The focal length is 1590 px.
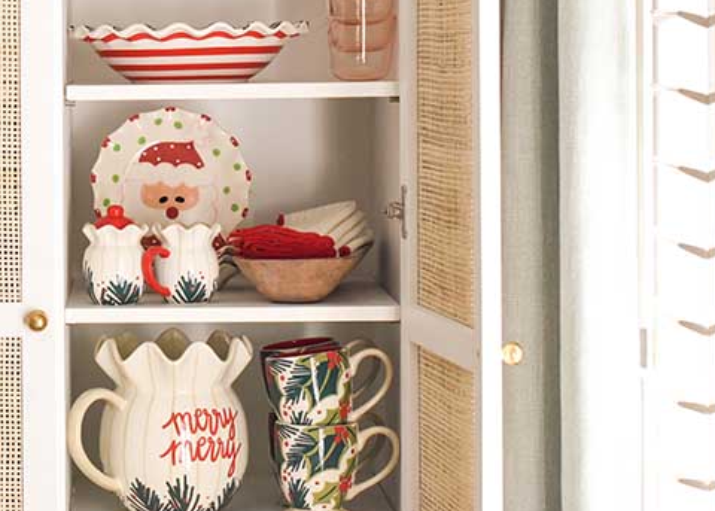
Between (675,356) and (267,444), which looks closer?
(675,356)

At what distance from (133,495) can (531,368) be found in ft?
1.89

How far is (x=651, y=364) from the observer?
1.83 meters

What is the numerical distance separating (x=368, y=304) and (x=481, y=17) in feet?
1.66

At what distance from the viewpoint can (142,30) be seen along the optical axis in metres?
2.12

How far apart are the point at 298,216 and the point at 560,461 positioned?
54 centimetres

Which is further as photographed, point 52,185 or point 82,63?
point 82,63

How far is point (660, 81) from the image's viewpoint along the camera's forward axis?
1.79 meters

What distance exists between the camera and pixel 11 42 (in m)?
1.98

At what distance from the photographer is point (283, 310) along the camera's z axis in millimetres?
2120

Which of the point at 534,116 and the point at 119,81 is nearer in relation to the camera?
the point at 534,116

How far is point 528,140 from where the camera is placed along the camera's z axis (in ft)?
6.50

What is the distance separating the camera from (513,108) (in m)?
1.98

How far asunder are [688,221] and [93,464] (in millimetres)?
952

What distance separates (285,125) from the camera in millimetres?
2421

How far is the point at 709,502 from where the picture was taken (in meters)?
1.71

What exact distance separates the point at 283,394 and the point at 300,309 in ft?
0.43

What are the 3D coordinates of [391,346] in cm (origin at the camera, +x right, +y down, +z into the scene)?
(5, 13, 237)

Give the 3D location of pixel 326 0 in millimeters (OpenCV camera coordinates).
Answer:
(-43, -356, 2213)

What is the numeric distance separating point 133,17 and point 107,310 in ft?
1.73

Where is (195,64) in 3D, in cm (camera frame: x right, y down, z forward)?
(-22, -26, 215)
